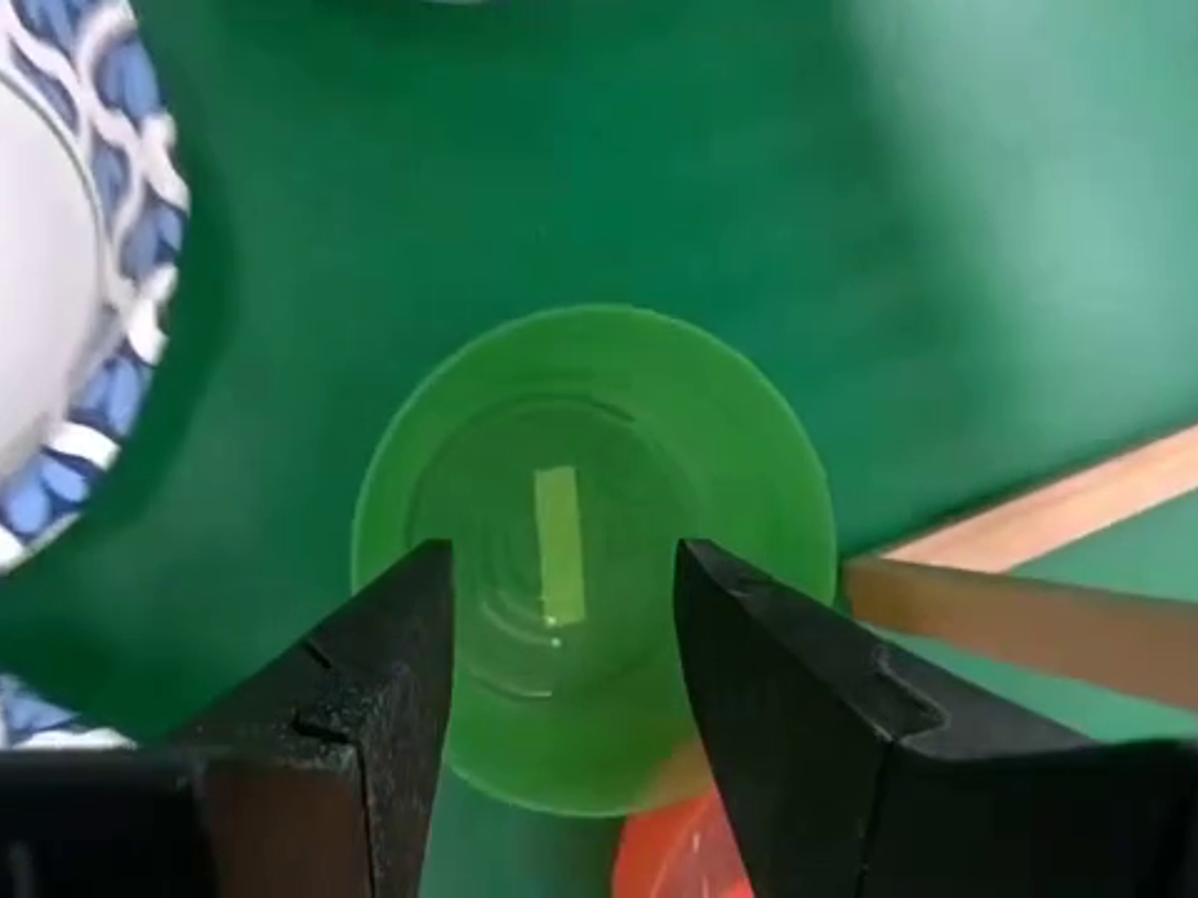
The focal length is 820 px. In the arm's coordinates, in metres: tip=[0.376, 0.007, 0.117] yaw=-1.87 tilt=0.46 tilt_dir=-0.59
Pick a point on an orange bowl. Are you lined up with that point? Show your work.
Orange bowl: pixel (692, 854)
Spot straight below the gripper: (489, 551)
Error right in the picture: about 0.046 m
Error up in the picture: about -0.072 m
Picture right, in the arm's axes = (cos(yaw), sin(yaw)) = (cos(-1.87), sin(-1.87)) = (-0.295, -0.956)
Picture up, in the arm's axes = (-sin(yaw), cos(yaw)) = (0.956, -0.295)
Move = error right * picture right + error up * picture up = 0.046 * (-0.295, -0.956) + (-0.072) * (0.956, -0.295) = (-0.082, -0.023) m
New position = tip + move = (0.376, 0.007) + (-0.082, -0.023) = (0.294, -0.016) m
Distance to move = sqrt((-0.082)^2 + (-0.023)^2) = 0.085 m
Lined up (within 0.02 m)? 0.085 >= 0.02, so no
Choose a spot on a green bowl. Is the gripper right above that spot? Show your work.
Green bowl: pixel (587, 545)
Spot straight below the gripper: (489, 551)
Error right in the picture: about 0.029 m
Error up in the picture: about 0.002 m
Picture right, in the arm's axes = (cos(yaw), sin(yaw)) = (cos(-1.87), sin(-1.87)) = (-0.295, -0.956)
Picture up, in the arm's axes = (-sin(yaw), cos(yaw)) = (0.956, -0.295)
Move = error right * picture right + error up * picture up = 0.029 * (-0.295, -0.956) + 0.002 * (0.956, -0.295) = (-0.007, -0.028) m
New position = tip + move = (0.376, 0.007) + (-0.007, -0.028) = (0.369, -0.021) m
Distance to move = sqrt((-0.007)^2 + (-0.028)^2) = 0.029 m
Lined up (within 0.02 m)? 0.029 >= 0.02, so no
